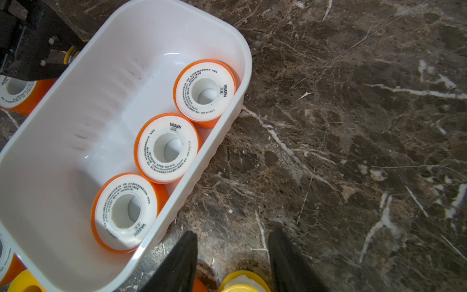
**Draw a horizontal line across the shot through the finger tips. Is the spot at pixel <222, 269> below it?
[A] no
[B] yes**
B

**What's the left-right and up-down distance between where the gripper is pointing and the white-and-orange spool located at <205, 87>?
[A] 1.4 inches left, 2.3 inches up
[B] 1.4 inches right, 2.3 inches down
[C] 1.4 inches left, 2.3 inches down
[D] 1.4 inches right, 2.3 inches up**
A

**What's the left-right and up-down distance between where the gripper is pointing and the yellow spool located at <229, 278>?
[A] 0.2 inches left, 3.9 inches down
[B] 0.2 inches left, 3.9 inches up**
A

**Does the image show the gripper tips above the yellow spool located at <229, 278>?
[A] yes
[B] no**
A

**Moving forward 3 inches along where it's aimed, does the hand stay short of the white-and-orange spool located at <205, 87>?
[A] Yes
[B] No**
A

